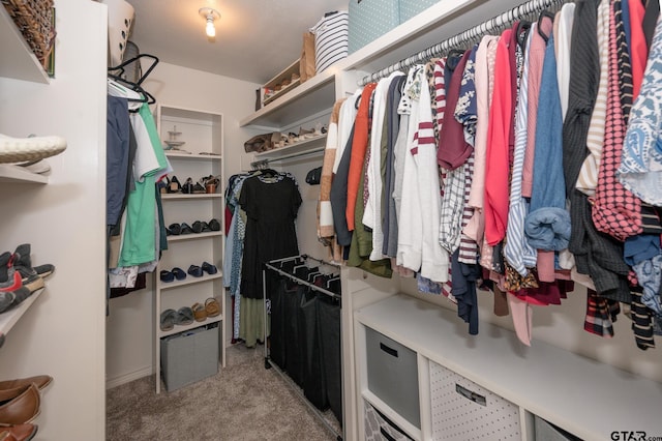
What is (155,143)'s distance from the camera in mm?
1336

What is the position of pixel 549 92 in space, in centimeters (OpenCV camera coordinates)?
(50, -29, 65)

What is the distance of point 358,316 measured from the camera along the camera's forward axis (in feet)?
4.62

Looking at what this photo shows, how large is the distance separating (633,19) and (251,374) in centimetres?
261

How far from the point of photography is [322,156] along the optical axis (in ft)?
7.58

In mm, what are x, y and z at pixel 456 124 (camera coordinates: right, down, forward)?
(356, -271, 804)

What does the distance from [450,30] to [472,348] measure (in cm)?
126

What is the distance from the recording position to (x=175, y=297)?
7.90 feet

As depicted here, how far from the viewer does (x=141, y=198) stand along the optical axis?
1300mm

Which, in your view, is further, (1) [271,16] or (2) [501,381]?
(1) [271,16]

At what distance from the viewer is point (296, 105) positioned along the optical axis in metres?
2.13

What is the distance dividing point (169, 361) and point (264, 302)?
0.75 meters

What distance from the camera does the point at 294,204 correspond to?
2484 millimetres

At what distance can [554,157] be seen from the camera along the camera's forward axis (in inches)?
24.6

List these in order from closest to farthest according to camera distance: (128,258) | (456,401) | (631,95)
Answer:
(631,95) < (456,401) < (128,258)

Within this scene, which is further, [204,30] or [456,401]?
[204,30]

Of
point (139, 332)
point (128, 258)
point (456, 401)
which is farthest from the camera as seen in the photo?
point (139, 332)

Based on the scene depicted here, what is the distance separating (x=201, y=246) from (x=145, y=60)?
5.13ft

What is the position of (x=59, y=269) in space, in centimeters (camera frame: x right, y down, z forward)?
(-82, 15, 85)

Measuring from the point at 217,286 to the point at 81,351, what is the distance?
5.29 feet

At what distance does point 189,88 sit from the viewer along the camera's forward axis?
244cm

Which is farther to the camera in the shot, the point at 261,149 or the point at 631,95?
the point at 261,149

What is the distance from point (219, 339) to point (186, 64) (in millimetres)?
2305
